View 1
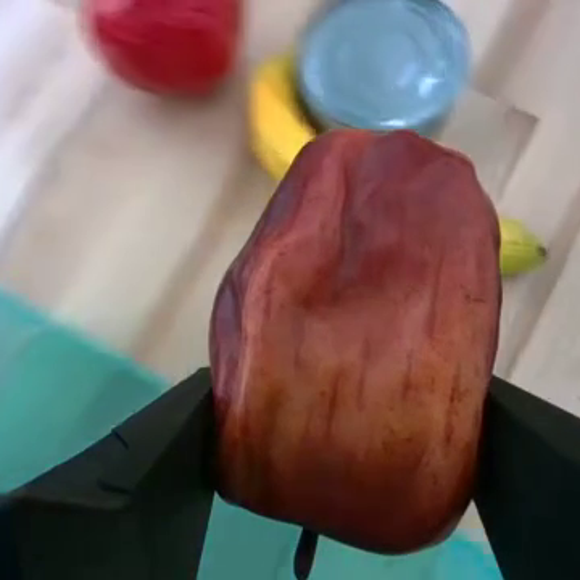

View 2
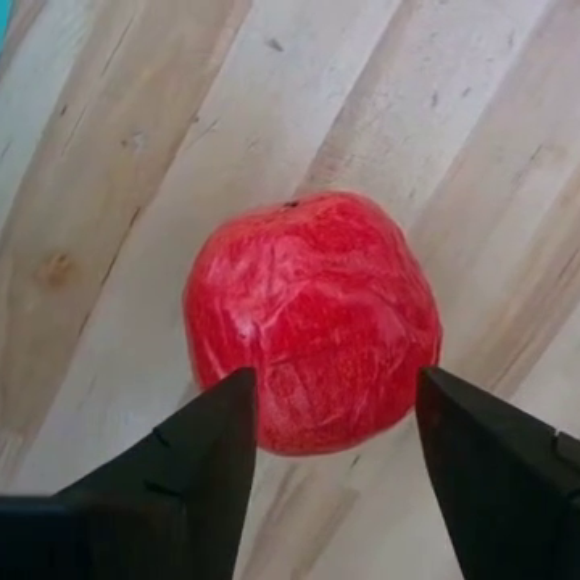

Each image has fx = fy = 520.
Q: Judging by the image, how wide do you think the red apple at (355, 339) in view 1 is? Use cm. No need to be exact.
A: 5 cm
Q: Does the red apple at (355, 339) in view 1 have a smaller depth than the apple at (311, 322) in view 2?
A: yes
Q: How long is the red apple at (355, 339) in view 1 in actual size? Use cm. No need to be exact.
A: 7 cm
